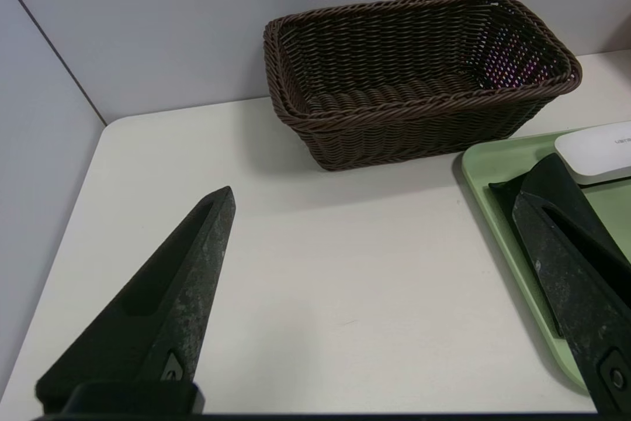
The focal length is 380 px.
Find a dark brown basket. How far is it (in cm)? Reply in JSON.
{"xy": [414, 88], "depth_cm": 49.5}
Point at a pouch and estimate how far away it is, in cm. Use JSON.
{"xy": [560, 180], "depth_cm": 34.6}
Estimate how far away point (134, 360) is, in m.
0.06
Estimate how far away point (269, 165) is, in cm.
43.6
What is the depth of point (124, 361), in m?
0.06
